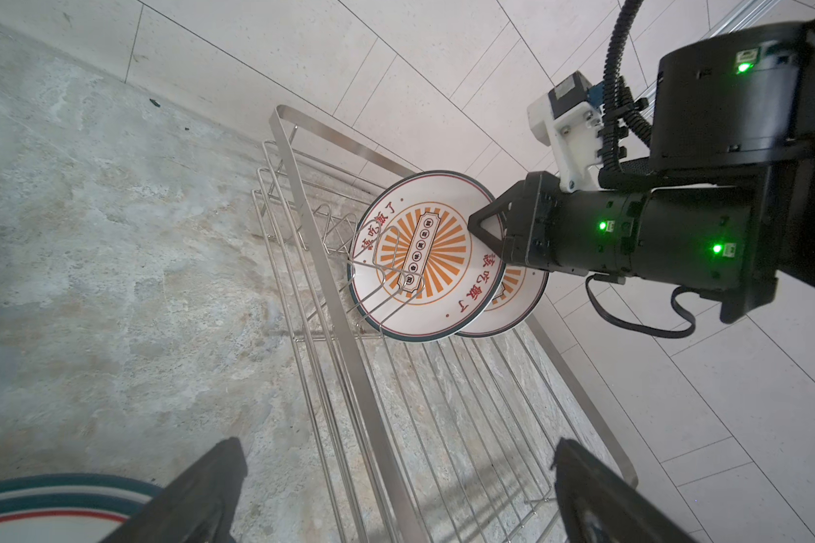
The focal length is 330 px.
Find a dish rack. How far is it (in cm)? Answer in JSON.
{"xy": [441, 421], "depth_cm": 36.1}
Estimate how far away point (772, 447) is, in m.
0.52
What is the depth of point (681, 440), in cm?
59.4
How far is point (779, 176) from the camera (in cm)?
16.2
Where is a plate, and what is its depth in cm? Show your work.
Position in the image: (424, 274)
Opposite edges: (411, 176), (436, 339)
Span in pixels = √((436 - 411)² + (339 - 176)²) = 165 px
Physical span ≈ 17.8 cm
Distance = focal length × physical span / span in pixels = 330 × 17.8 / 165 = 35.6 cm
